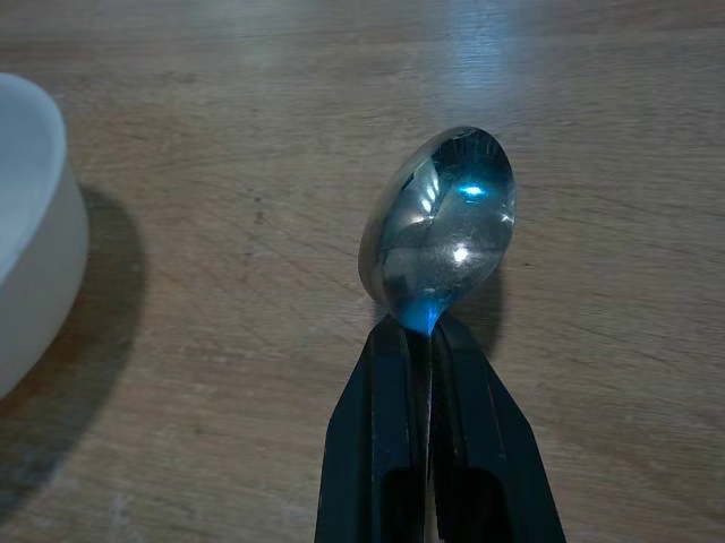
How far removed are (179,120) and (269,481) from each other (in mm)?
146

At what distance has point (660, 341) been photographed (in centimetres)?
10.9

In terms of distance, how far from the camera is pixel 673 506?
9.1 cm

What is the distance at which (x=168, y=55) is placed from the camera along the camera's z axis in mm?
217

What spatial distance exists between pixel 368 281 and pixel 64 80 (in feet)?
0.686

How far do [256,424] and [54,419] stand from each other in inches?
2.23

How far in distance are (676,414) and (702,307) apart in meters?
0.029

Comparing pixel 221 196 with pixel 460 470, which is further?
pixel 221 196

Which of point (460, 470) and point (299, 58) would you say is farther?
point (299, 58)

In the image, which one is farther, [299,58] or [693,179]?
[299,58]

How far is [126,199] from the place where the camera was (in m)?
0.164

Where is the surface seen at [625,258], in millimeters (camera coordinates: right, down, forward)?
(70, -2, 121)

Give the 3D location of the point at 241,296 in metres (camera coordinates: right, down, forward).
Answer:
(-0.034, 0.009, 0.132)

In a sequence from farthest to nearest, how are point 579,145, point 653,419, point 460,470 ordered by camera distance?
point 579,145 → point 653,419 → point 460,470

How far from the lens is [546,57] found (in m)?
0.172

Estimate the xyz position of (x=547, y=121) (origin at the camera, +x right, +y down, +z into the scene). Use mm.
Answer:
(62, -48, 153)

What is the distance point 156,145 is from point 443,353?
0.150 metres

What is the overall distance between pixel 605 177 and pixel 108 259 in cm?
15.7

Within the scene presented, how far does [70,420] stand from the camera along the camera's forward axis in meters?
0.120

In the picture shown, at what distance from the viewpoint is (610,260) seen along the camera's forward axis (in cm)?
12.1

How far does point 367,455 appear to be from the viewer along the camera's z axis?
0.065m

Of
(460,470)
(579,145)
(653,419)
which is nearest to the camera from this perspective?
(460,470)

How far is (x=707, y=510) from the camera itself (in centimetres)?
9.0
